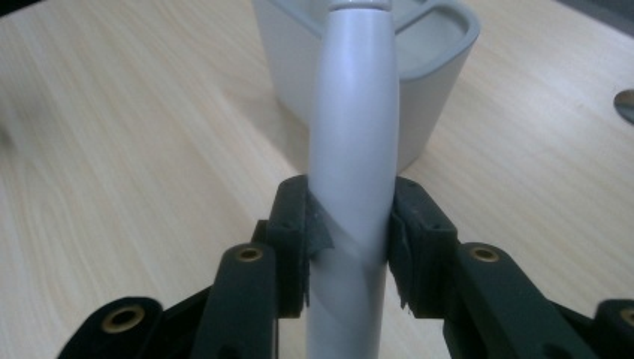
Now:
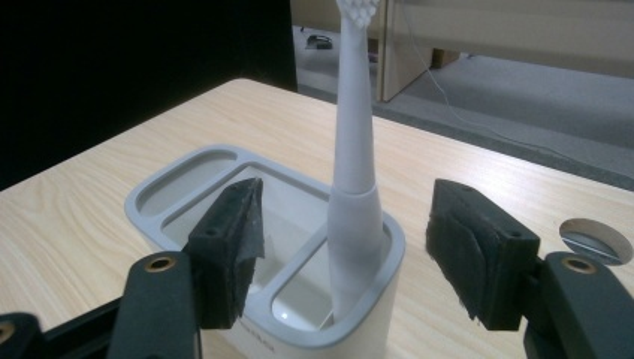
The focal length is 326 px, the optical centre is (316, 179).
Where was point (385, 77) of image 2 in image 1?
out of view
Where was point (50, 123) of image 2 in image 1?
out of view
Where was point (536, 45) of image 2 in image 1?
out of view
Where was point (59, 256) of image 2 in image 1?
[159, 39]
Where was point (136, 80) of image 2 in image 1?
out of view
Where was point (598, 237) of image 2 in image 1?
out of view
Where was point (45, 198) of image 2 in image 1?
out of view
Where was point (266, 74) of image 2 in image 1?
out of view
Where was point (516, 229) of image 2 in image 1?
on the gripper
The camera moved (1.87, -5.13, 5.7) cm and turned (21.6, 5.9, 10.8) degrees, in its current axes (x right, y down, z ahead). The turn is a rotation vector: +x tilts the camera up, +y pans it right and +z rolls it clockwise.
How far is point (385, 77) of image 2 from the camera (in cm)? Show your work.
Same point in image 1: out of view, so can't triangulate
Estimated depth ≈ 166.5 cm
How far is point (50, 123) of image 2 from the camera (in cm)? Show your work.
Same point in image 1: out of view, so can't triangulate
Estimated depth ≈ 72.4 cm
